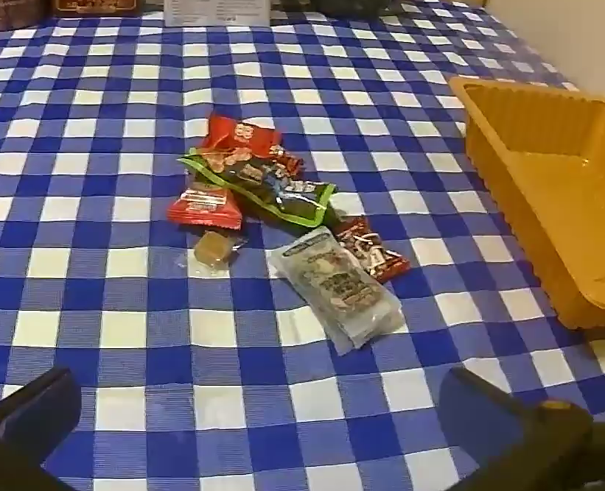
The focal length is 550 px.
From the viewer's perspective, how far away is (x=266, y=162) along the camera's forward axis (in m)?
0.39

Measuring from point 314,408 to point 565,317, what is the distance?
192 mm

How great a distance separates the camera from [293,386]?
1.018 ft

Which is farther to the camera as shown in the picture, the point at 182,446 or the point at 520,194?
the point at 520,194

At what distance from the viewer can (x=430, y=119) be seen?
0.55 meters

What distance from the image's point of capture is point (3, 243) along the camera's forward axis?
35.1cm

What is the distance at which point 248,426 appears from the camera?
0.29 meters

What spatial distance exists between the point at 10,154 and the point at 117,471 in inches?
11.76

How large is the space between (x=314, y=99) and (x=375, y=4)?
0.830 feet

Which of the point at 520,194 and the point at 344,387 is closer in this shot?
the point at 344,387

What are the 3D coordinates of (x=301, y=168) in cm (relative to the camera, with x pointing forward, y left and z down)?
(45.0, 0.1, -6.4)

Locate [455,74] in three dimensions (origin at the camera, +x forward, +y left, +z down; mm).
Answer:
(636, -189, -208)

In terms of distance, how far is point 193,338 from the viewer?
1.066 ft

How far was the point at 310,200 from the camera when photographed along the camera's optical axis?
377 millimetres

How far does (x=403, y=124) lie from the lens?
53.3cm

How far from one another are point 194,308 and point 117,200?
12.1 cm

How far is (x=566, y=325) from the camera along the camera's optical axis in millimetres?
363

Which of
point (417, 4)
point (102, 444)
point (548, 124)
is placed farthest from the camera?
point (417, 4)

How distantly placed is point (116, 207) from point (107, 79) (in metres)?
0.21

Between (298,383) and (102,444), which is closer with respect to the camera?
(102,444)

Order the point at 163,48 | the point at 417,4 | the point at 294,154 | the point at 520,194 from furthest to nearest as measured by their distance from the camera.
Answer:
the point at 417,4, the point at 163,48, the point at 294,154, the point at 520,194

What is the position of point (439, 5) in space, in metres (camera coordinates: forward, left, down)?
(0.811, -0.226, -0.384)

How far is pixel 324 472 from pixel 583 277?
0.19 m
